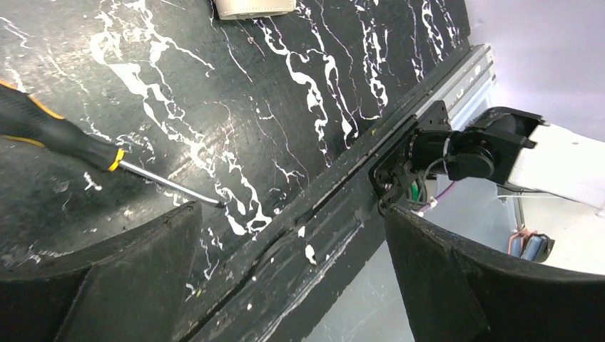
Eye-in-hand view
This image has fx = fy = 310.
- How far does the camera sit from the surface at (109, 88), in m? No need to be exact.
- 0.23 metres
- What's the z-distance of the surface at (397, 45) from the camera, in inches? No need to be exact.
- 17 inches
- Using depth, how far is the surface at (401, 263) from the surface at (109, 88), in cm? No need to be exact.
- 23 centimetres
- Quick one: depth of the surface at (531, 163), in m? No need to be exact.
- 0.32 metres
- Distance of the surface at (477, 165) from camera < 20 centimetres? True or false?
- false
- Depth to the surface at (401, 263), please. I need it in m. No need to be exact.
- 0.13 metres
